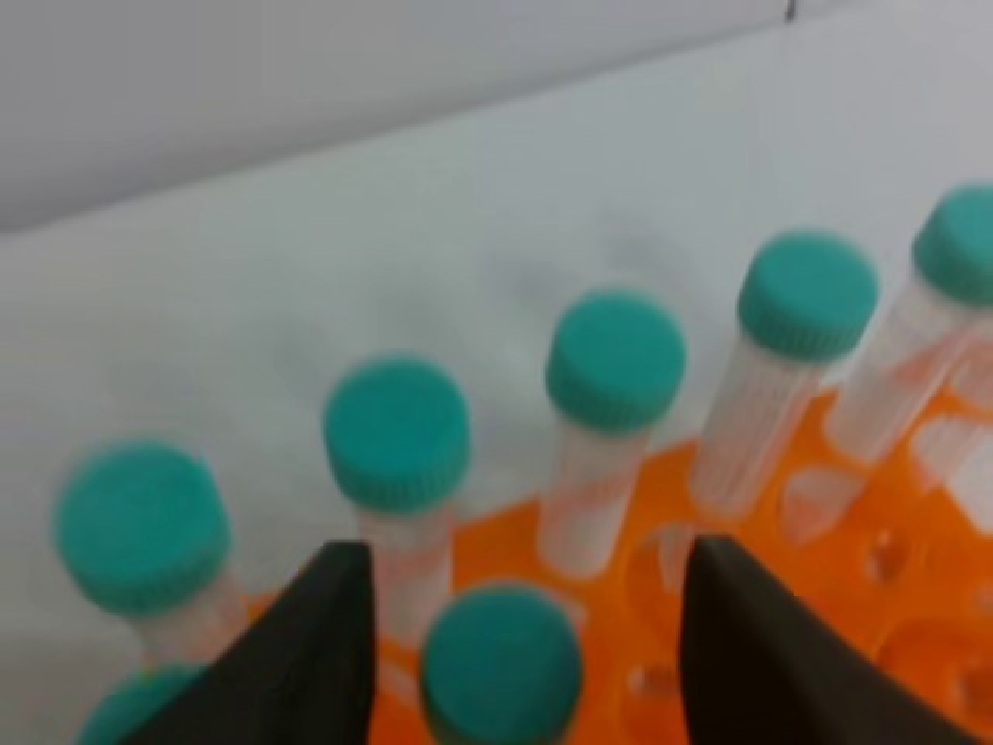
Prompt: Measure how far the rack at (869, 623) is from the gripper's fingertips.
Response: 140 millimetres.

